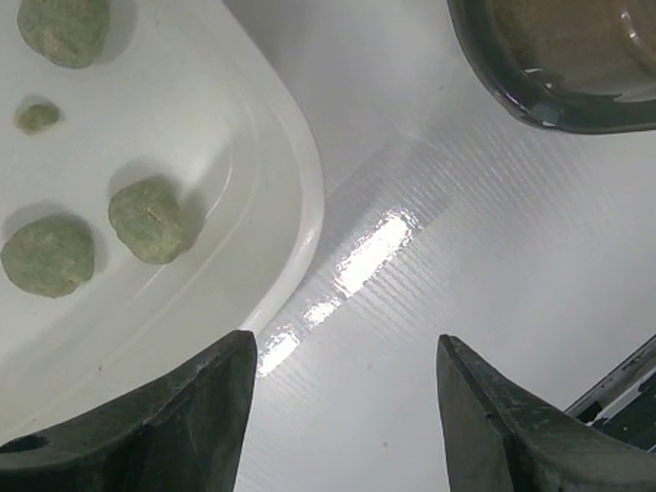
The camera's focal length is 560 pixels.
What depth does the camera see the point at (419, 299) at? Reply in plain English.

The camera is separated from the point at (419, 299) by 30.5cm.

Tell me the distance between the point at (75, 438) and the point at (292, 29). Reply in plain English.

Straight-line distance, the point at (75, 438) to the point at (292, 29): 20.9cm.

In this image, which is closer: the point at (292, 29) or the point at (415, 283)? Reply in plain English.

Comparing the point at (292, 29) with the point at (415, 283), the nearer to the camera is the point at (292, 29).

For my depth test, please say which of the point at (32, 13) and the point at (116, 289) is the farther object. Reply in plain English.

Between the point at (32, 13) and the point at (116, 289), the greater distance from the camera belongs to the point at (116, 289).

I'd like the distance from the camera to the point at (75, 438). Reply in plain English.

Judging by eye, the point at (75, 438) is 7.9cm from the camera.

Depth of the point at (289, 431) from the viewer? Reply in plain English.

Measured from the camera, the point at (289, 431) is 32.4cm away.

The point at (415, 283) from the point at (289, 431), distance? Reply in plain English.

The distance separating the point at (415, 283) and the point at (289, 431) is roughly 11.5cm.

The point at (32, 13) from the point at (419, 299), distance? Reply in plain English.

The Euclidean distance from the point at (32, 13) to the point at (419, 299) measures 21.7cm.

